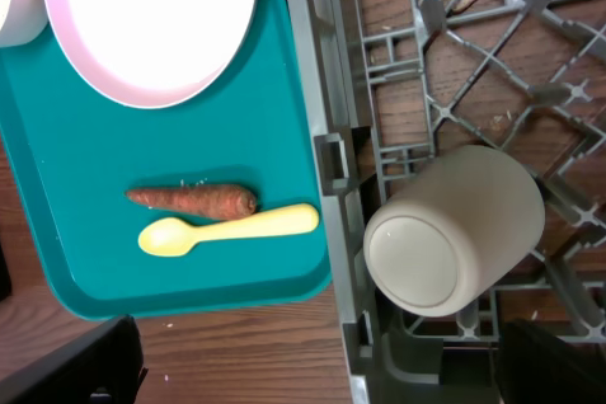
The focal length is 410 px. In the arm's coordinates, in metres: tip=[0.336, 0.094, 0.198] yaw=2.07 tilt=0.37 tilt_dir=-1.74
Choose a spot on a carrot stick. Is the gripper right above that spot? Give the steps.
Carrot stick: pixel (224, 202)
Going straight down, the gripper lands at: (381, 223)
Gap right in the image ≈ -0.127 m
Gap up in the image ≈ -0.018 m (measured in the arm's xy plane; from this camera angle, the point appears above the landing spot)
Image right, in the arm's axes = (cos(yaw), sin(yaw)) = (cos(2.07), sin(2.07)) = (-0.479, 0.878)
Image up, in the arm's axes = (-sin(yaw), cos(yaw)) = (-0.878, -0.479)
Move = gap right × image right + gap up × image up = -0.127 × (-0.479, 0.878) + (-0.018) × (-0.878, -0.479) = (0.077, -0.103) m
Target = tip + move = (0.336, 0.094) + (0.077, -0.103) = (0.413, -0.009) m
Distance to move = √(0.077² + (-0.103)²) = 0.129 m
Lined up (within 0.02 m)? 0.129 ≥ 0.02, so no
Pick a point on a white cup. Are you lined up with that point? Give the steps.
White cup: pixel (452, 233)
Going straight down, the gripper lands at: (381, 223)
Gap right in the image ≈ 0.030 m
Gap up in the image ≈ 0.002 m
Image right, in the arm's axes = (cos(yaw), sin(yaw)) = (cos(2.07), sin(2.07)) = (-0.479, 0.878)
Image up, in the arm's axes = (-sin(yaw), cos(yaw)) = (-0.878, -0.479)
Move = gap right × image right + gap up × image up = 0.030 × (-0.479, 0.878) + 0.002 × (-0.878, -0.479) = (-0.016, 0.025) m
Target = tip + move = (0.336, 0.094) + (-0.016, 0.025) = (0.320, 0.119) m
Distance to move = √((-0.016)² + 0.025²) = 0.030 m
Lined up (within 0.02 m)? 0.030 ≥ 0.02, so no
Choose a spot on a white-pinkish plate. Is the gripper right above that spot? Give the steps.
White-pinkish plate: pixel (150, 17)
Going straight down, the gripper lands at: (381, 223)
Gap right in the image ≈ -0.199 m
Gap up in the image ≈ 0.119 m
Image right, in the arm's axes = (cos(yaw), sin(yaw)) = (cos(2.07), sin(2.07)) = (-0.479, 0.878)
Image up, in the arm's axes = (-sin(yaw), cos(yaw)) = (-0.878, -0.479)
Move = gap right × image right + gap up × image up = -0.199 × (-0.479, 0.878) + 0.119 × (-0.878, -0.479) = (-0.009, -0.232) m
Target = tip + move = (0.336, 0.094) + (-0.009, -0.232) = (0.327, -0.138) m
Distance to move = √((-0.009)² + (-0.232)²) = 0.232 m
Lined up (within 0.02 m)? 0.232 ≥ 0.02, so no
